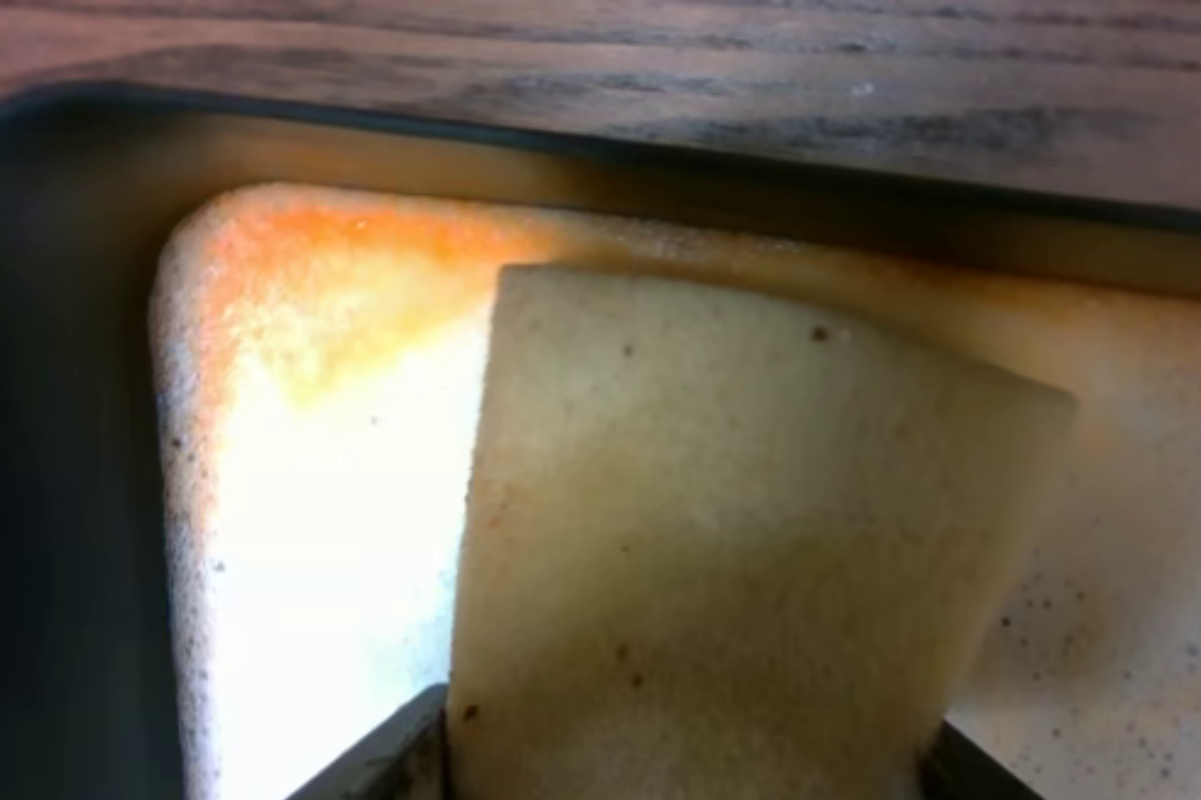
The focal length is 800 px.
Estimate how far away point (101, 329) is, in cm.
9.2
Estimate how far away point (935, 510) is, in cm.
7.5
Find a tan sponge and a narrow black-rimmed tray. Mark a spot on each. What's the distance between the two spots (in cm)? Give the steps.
Tan sponge: at (720, 563), depth ≈ 7.7 cm
Narrow black-rimmed tray: at (35, 441), depth ≈ 8.7 cm
Offset in the image plane ≈ 7.6 cm
Depth offset = 8.7 - 7.7 = 1.0 cm
Total distance = √(offset in the image plane² + depth offset²) = √(7.6² + 1.0²) = 7.7 cm
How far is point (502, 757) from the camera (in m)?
0.082
